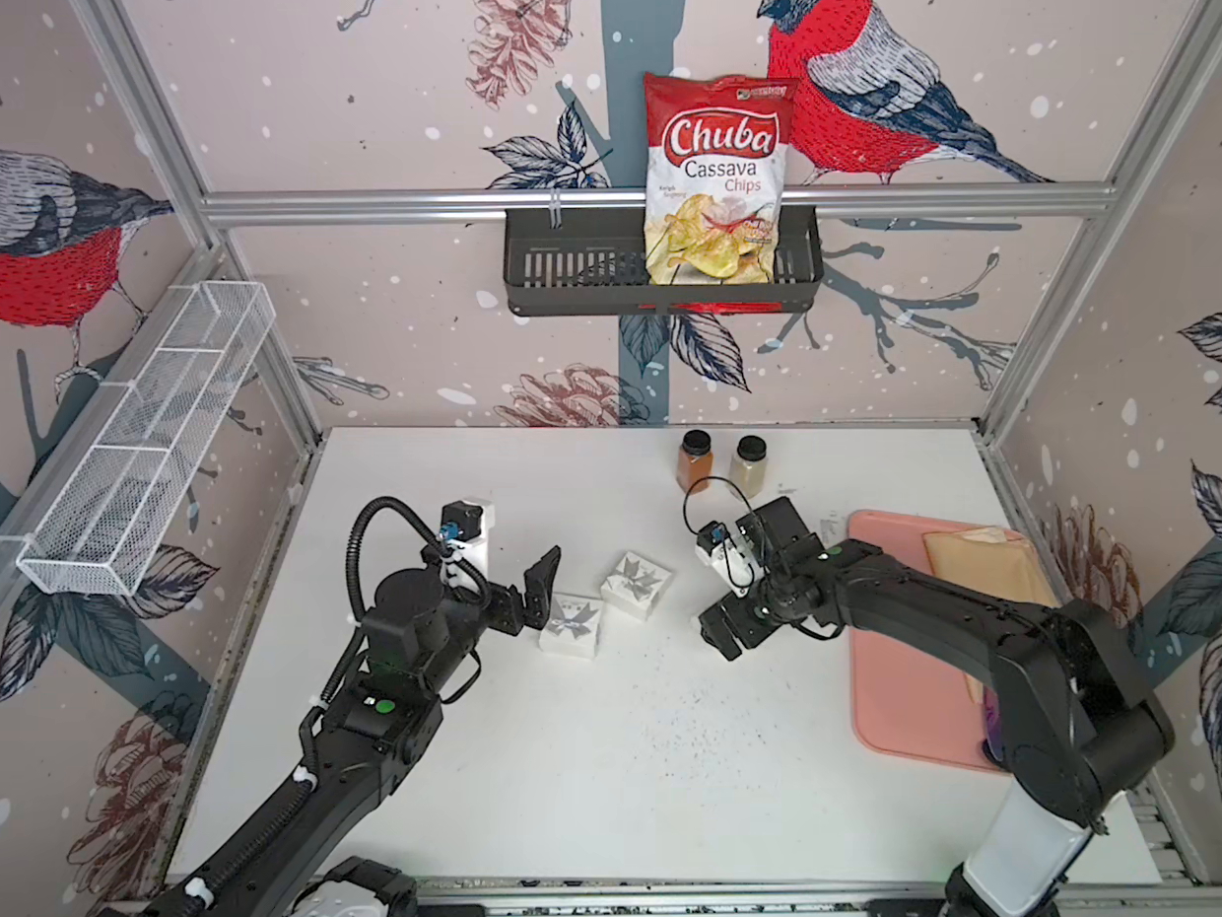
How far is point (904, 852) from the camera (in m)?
0.794
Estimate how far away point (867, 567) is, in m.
0.677
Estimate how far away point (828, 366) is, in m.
1.193
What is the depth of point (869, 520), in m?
1.105
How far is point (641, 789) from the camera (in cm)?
85.1
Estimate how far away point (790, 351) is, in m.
1.162
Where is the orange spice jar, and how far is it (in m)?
(695, 455), 1.081 m
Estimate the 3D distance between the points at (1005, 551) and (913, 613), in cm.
57.6
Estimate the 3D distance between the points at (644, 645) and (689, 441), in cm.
31.4
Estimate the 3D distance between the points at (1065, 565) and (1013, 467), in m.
0.213
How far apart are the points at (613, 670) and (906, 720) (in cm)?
37.4
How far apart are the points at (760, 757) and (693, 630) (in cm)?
18.4
